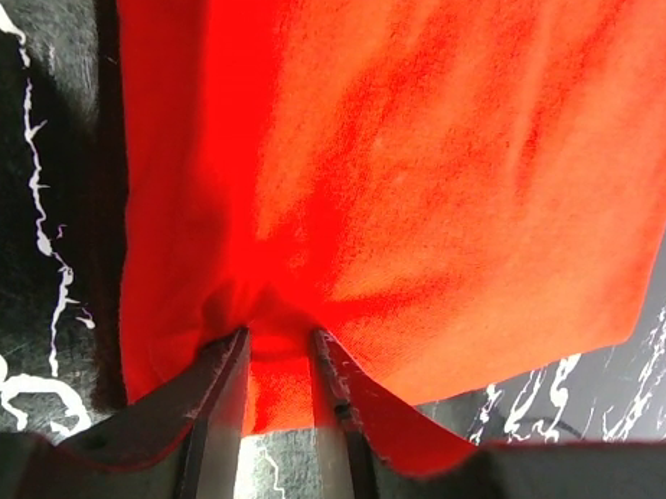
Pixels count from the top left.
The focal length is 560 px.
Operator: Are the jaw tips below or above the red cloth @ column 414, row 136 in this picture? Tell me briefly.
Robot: The jaw tips appear below the red cloth @ column 414, row 136 in the picture.
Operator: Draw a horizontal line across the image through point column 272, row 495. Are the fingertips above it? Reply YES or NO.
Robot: YES.
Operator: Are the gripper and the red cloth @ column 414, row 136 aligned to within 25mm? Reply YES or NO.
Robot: NO
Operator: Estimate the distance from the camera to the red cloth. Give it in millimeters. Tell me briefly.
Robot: 161mm, roughly.
